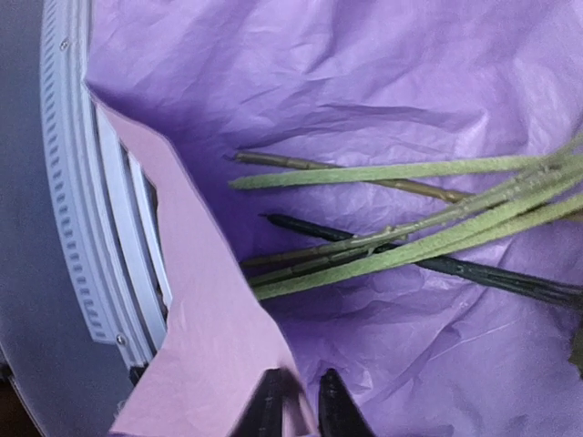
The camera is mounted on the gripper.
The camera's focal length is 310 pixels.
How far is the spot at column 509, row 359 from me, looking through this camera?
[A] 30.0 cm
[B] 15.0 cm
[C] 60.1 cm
[B] 15.0 cm
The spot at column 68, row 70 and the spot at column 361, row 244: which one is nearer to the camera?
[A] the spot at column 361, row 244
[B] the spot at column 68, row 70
[A] the spot at column 361, row 244
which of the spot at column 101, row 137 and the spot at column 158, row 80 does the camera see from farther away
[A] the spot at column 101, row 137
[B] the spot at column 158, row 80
[A] the spot at column 101, row 137
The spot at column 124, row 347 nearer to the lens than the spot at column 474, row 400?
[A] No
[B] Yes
[A] No
